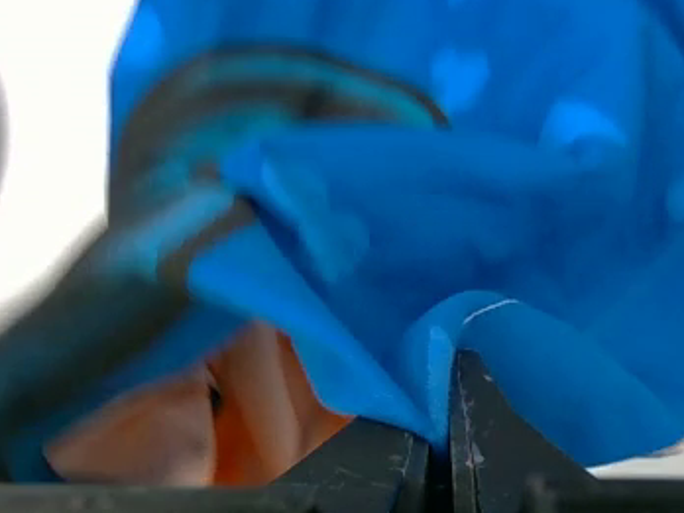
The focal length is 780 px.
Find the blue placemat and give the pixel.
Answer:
[567,81]

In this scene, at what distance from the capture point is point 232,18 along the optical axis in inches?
14.28

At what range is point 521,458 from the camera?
8.7cm

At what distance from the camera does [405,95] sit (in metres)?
0.344

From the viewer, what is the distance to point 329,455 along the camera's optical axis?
9.2cm

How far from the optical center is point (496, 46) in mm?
339

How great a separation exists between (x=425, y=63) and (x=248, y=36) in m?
0.082

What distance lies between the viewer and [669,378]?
0.269 m

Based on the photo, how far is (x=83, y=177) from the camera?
17.31 inches

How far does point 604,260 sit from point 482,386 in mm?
184

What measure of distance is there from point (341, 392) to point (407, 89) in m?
0.250

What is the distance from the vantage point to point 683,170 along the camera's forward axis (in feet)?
0.921

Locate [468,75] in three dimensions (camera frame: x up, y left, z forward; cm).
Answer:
(8.0, -5.6, 34.0)

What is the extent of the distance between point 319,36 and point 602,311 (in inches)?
7.24

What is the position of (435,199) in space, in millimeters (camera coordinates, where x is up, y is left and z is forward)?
(19, -31, 257)
